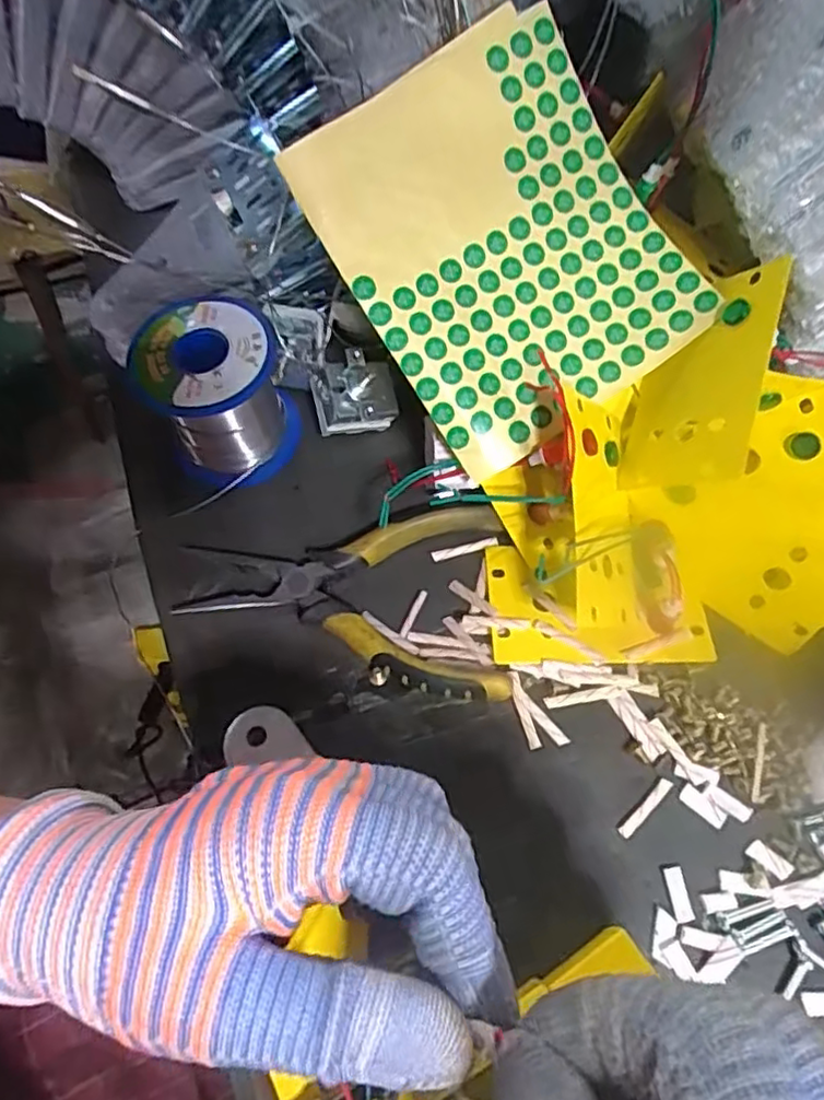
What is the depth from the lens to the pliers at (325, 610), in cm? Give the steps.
Edge pixels: (213, 551), (501, 532)
Physical span across the line of sight ≈ 12.9 cm
Span in pixels = sqrt((501 - 213)^2 + (551 - 532)^2) = 289 px
Focal length ≈ 680 px
Distance from the camera = focal length * physical span / span in pixels = 680 * 12.9 / 289 = 30.4 cm
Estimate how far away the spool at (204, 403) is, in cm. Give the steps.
Edge pixels: (184, 302), (249, 485)
Physical span across the line of sight ≈ 9.3 cm
Span in pixels = sqrt((249 - 184)^2 + (485 - 302)^2) = 194 px
Distance from the camera = focal length * physical span / span in pixels = 680 * 9.3 / 194 = 32.6 cm
